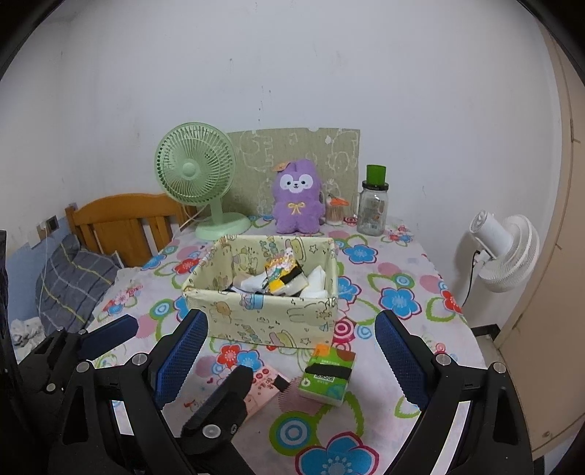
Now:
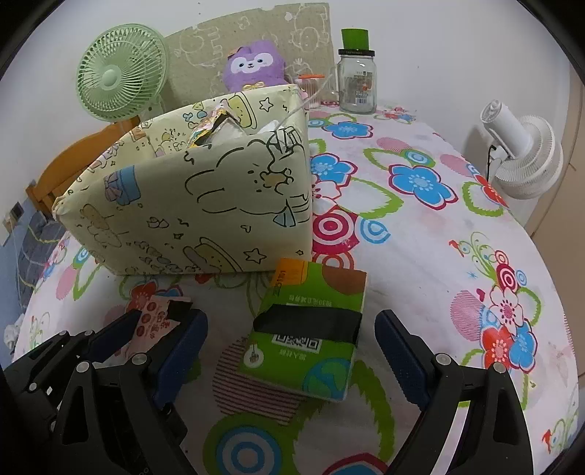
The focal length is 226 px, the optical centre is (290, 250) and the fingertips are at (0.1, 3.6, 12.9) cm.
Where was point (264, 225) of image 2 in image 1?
[314, 329]
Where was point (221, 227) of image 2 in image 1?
[295, 327]
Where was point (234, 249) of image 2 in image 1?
[297, 337]
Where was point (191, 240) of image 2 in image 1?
[277, 330]
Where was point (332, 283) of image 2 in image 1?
[340, 356]
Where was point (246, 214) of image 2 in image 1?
[308, 324]
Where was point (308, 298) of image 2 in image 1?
[329, 361]
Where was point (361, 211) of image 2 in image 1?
[359, 321]
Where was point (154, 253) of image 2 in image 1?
[251, 331]
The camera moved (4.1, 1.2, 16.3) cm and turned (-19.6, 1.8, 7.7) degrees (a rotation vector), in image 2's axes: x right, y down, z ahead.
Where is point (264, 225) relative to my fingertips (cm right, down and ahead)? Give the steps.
In image 1: (314, 329)
Lens distortion: too large to triangulate
Depth by eye ≈ 11.8 cm
Right of the camera = (x - centre x) × depth / focal length = (264 - 290) × 11.8 / 226 = -1.4 cm
Down from the camera = (y - centre y) × depth / focal length = (225 - 250) × 11.8 / 226 = -1.3 cm
Offset = (right, down, depth) - fingertips = (-1.4, -1.3, 11.8) - (0.1, 3.6, 12.9) = (-1.5, -4.9, -1.1) cm
Between the fingers? no
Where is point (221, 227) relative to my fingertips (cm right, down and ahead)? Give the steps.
In image 1: (295, 327)
Lens distortion: small
Without the rotation = (295, 327) rotated by (19.6, -1.8, -7.7) degrees = (292, 246)
Disparity in x = 292 - 221 = 71 px
Pixels from centre = 292 - 290 = 2 px
Depth = (focal length × move right - pixels from centre × move ahead) / disparity = (226 × 4.1 - 2 × 16.3) / 71 = (926.6 - 32.6) / 71 = 894 / 71 = 12.6 cm
Right of the camera ≈ -4.0 cm
Down from the camera ≈ -1.3 cm
Offset = (right, down, depth) - fingertips = (-4.0, -1.3, 12.6) - (0.1, 3.6, 12.9) = (-4.1, -4.9, -0.3) cm
Between the fingers? no
